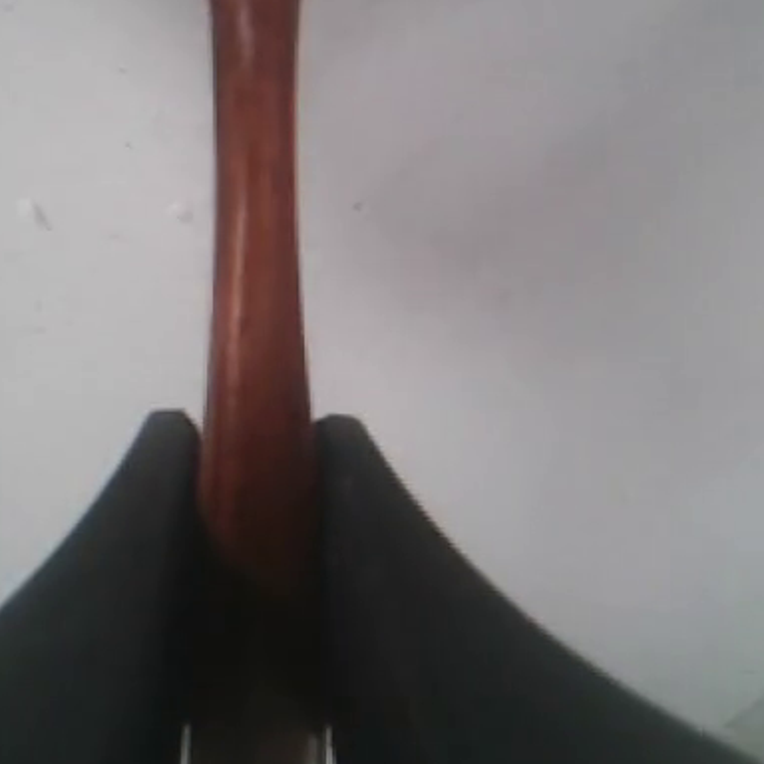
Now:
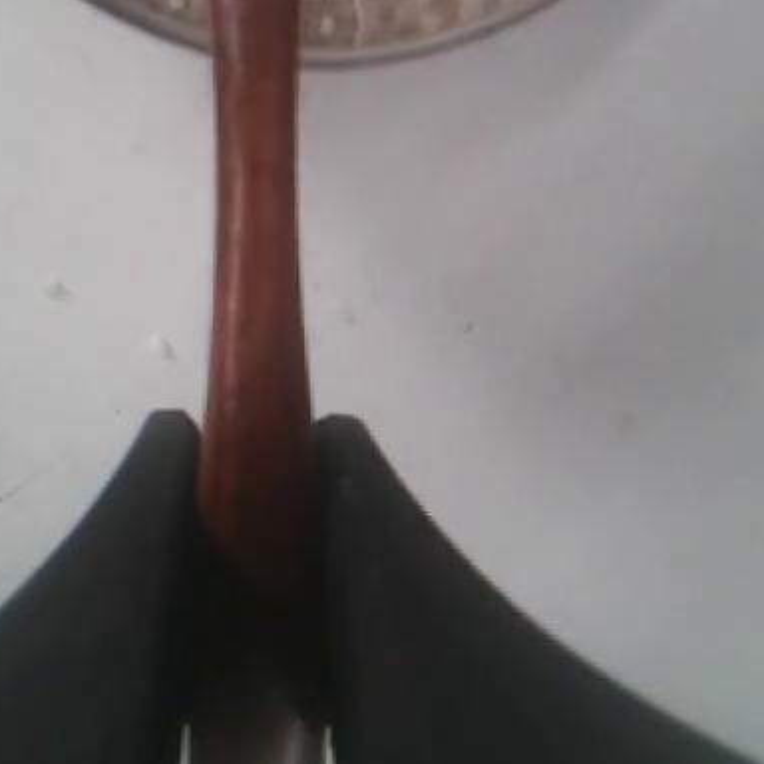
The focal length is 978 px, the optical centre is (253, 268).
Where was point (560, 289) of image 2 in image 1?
[454, 173]
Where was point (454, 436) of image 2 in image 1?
[332, 311]
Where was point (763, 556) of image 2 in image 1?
[610, 425]
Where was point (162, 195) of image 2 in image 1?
[38, 51]
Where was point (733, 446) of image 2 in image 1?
[599, 328]
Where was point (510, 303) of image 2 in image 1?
[402, 185]
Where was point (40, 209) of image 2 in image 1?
out of view
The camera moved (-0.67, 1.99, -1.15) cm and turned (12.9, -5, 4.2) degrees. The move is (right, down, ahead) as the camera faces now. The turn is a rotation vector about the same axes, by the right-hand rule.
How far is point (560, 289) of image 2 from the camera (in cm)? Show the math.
In image 1: (454, 173)
Lens distortion: small
With the camera's turn undone = (454, 173) rotated by (-12.9, 5, -4.2) degrees = (546, 376)
Disparity in y = 376 - 289 = 87 px
Pixels from centre = 376 - 268 = 108 px
Depth = (focal length · move down - pixels from centre · move ahead) / disparity = (978 · 1.99 - 108 · (-1.15)) / 87 = (1946.22 - (-124.2)) / 87 = 2070.42 / 87 = 23.8 cm
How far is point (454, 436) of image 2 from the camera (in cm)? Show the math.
In image 1: (332, 311)
Lens distortion: small
With the camera's turn undone = (332, 311) rotated by (-12.9, 5, -4.2) degrees = (435, 530)
Disparity in y = 530 - 436 = 94 px
Pixels from centre = 530 - 268 = 262 px
Depth = (focal length · move down - pixels from centre · move ahead) / disparity = (978 · 1.99 - 262 · (-1.15)) / 94 = (1946.22 - (-301.3)) / 94 = 2247.52 / 94 = 23.9 cm
